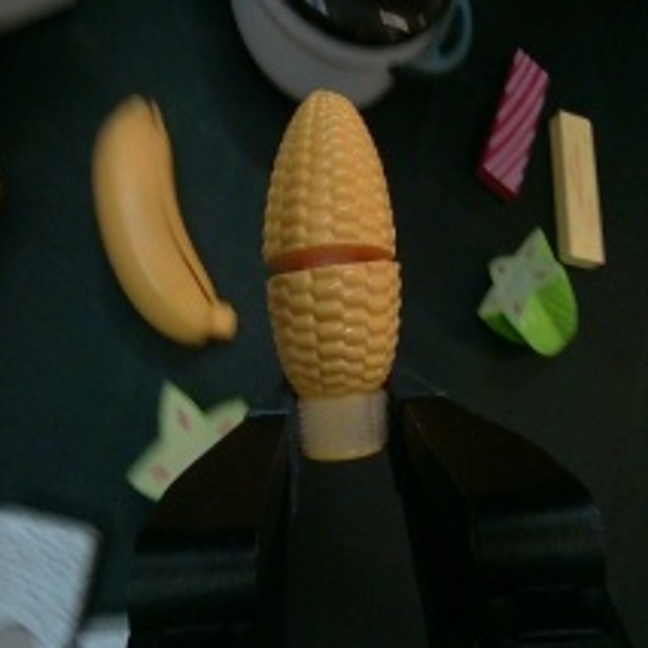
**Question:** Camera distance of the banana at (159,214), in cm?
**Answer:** 22 cm

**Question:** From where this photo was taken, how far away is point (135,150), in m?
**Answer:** 0.23 m

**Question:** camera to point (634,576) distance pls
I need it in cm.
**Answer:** 28 cm

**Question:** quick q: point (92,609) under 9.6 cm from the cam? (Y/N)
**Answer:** N

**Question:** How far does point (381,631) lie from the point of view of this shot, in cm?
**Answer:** 24 cm

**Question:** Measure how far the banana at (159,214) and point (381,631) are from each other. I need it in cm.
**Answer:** 19 cm

